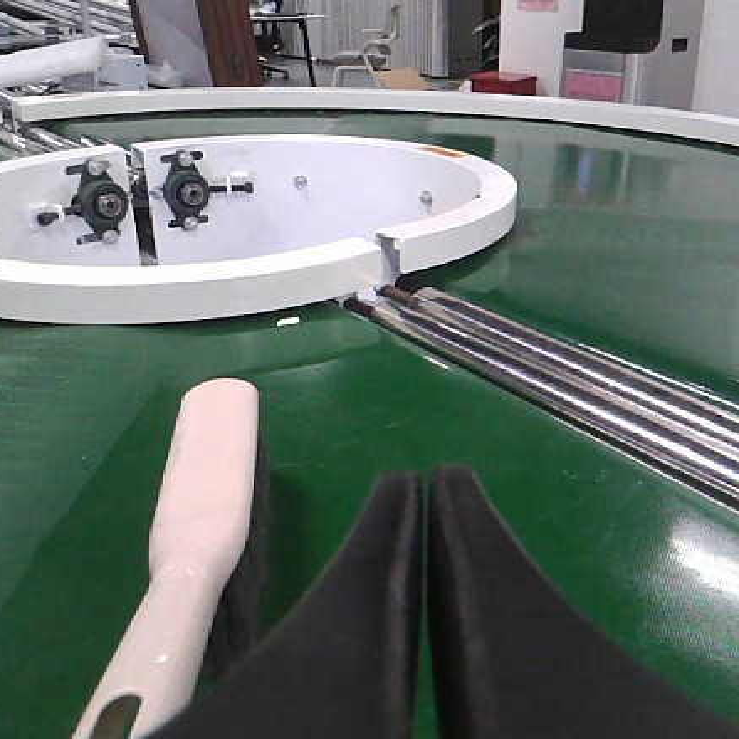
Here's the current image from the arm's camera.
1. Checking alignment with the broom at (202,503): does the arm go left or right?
left
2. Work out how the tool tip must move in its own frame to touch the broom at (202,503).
8.3 centimetres left; 11.2 centimetres down; 17.7 centimetres forward
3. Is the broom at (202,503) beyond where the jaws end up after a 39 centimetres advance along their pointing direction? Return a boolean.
false
